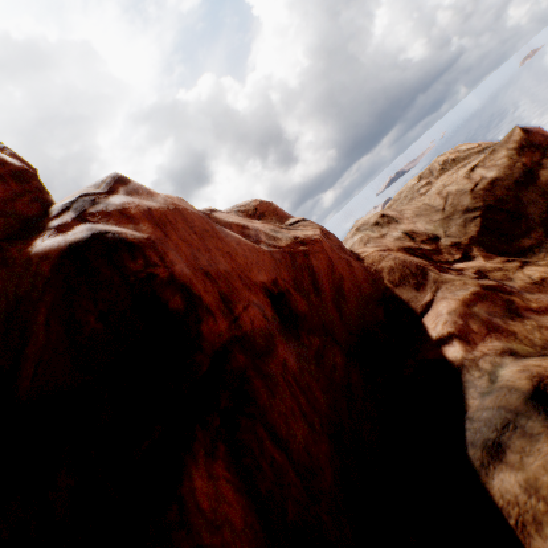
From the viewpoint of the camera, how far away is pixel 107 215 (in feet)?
20.1

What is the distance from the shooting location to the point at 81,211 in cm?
623

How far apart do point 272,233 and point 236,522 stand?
671 centimetres

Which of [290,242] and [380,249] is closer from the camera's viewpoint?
[290,242]

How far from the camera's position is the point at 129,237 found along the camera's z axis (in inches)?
218

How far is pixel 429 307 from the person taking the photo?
840 centimetres

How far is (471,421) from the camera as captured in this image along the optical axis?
5.73 meters

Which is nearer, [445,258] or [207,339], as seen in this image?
[207,339]

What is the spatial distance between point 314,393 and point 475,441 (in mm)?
2394

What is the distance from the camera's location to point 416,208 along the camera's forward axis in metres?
14.4

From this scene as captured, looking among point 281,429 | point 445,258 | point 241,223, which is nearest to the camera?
point 281,429

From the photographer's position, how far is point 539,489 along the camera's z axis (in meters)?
4.52

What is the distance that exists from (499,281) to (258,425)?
6.80m

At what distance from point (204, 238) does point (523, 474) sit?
520 cm

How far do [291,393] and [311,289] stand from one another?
270 centimetres

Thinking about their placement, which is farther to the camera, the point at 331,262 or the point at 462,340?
the point at 331,262

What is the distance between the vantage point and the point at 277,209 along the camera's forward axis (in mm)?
14045

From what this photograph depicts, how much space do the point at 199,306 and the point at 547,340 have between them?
579 centimetres

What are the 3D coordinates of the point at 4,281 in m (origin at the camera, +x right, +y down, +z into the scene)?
(-3.03, 0.07, 4.80)

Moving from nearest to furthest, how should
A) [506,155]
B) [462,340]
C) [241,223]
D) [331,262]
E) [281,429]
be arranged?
[281,429]
[462,340]
[331,262]
[241,223]
[506,155]

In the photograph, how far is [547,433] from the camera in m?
4.89

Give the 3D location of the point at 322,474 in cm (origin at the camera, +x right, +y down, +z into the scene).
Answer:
(63, 258, 574)

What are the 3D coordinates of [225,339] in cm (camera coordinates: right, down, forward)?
(-67, 89, 600)
